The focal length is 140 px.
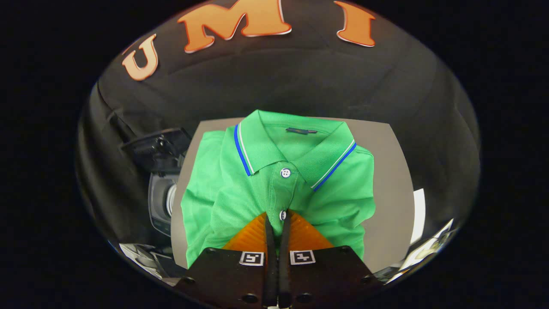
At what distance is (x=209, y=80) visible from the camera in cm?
44.5

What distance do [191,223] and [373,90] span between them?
783 millimetres

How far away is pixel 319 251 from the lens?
62mm

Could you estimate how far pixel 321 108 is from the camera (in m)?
0.599

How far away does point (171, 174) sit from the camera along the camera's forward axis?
444 millimetres

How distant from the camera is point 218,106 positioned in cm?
59.4

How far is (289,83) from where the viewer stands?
0.488 metres

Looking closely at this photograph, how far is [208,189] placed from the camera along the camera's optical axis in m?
0.160

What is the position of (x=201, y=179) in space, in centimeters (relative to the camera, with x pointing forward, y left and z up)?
(17.0, 10.7, -3.6)

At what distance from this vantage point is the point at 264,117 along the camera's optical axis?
8.06 inches

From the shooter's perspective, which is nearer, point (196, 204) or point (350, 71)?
point (196, 204)

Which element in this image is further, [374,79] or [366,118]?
[366,118]

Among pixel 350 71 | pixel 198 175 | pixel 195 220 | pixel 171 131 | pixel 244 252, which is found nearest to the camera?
pixel 244 252

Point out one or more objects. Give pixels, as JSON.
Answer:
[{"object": "grey table", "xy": [388, 180]}]

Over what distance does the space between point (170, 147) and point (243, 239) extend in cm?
35.3

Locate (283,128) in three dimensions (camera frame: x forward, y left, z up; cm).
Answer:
(20.2, -0.8, 4.8)

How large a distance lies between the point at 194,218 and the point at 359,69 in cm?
70.0

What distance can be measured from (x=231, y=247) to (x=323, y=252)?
0.062 meters
